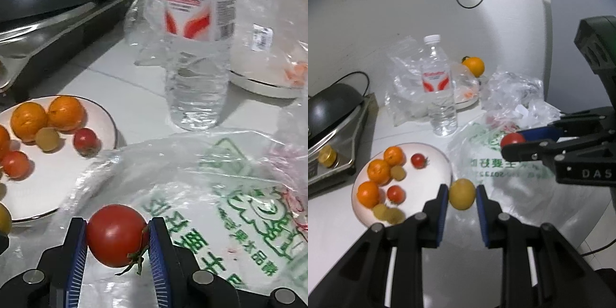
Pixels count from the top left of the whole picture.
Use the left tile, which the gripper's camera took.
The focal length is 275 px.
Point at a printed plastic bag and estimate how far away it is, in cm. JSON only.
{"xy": [245, 227], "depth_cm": 20.9}
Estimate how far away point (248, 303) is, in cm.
6.7
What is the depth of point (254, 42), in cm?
29.7
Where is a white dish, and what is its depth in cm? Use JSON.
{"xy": [263, 75], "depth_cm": 29.8}
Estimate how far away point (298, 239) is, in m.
0.185
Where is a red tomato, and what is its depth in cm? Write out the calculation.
Location: (116, 235)
Edges: (108, 267), (124, 205)
Size in the image = sqrt((124 - 108)**2 + (267 - 205)**2) = 64 px
Actual size ~ 2.8 cm
Distance = focal length * actual size / size in the image = 275 * 2.8 / 64 = 12.0 cm
